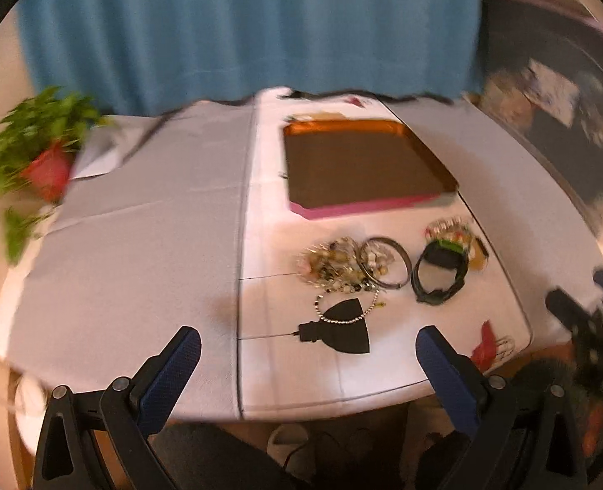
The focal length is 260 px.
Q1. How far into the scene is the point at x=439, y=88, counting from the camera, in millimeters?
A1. 552 millimeters or so.

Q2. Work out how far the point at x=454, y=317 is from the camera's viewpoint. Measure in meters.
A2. I'd say 0.22 meters.

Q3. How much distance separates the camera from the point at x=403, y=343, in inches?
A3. It's 8 inches away.

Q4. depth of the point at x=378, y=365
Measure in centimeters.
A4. It's 21 centimeters away.

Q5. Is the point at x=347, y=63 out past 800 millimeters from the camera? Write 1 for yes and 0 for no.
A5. 0

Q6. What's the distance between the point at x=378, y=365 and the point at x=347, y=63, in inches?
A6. It's about 25 inches.

